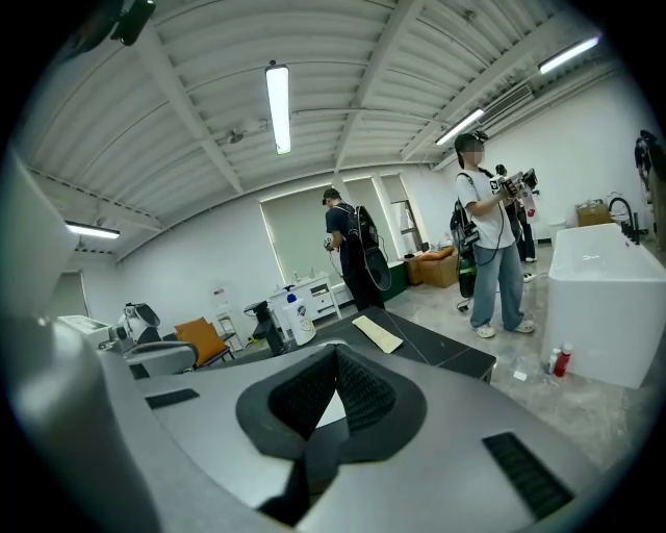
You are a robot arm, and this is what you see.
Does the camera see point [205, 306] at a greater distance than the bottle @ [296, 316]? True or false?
true
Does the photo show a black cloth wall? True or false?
false
